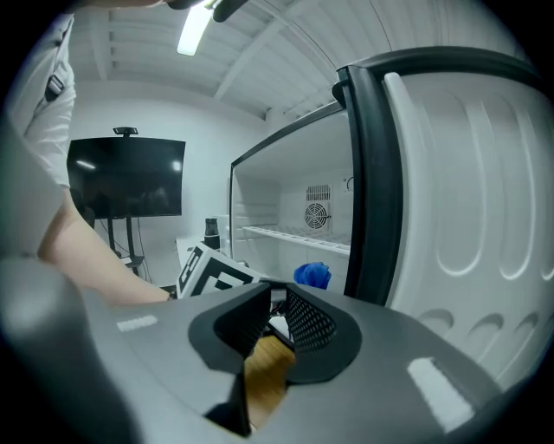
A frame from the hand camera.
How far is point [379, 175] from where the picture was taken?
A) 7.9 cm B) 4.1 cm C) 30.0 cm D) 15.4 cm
A) 7.9 cm
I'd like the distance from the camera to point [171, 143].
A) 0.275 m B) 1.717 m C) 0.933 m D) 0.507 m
C) 0.933 m
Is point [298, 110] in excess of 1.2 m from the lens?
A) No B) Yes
B) Yes
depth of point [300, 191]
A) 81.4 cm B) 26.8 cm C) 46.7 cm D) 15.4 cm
C) 46.7 cm
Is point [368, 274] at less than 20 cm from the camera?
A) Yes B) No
A) Yes
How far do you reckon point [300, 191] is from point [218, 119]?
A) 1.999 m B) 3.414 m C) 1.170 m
A) 1.999 m
